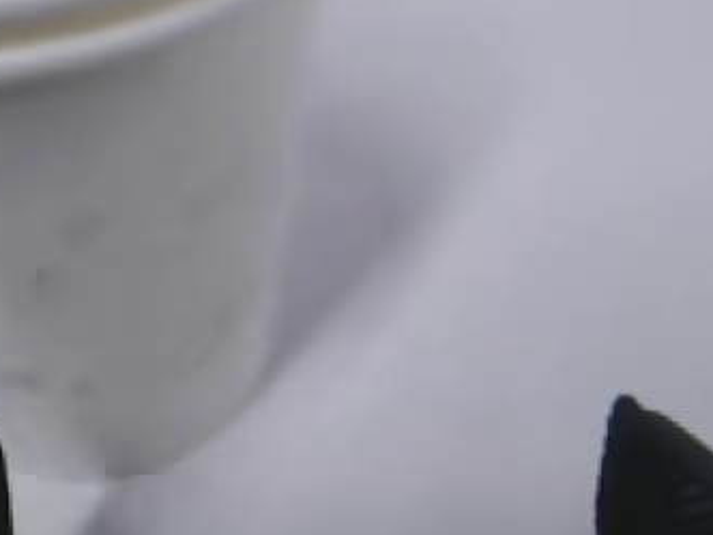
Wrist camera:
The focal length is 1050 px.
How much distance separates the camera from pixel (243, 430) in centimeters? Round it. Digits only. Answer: 17
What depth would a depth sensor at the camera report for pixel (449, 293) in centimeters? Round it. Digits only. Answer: 19
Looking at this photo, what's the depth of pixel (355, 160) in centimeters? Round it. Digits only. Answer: 21
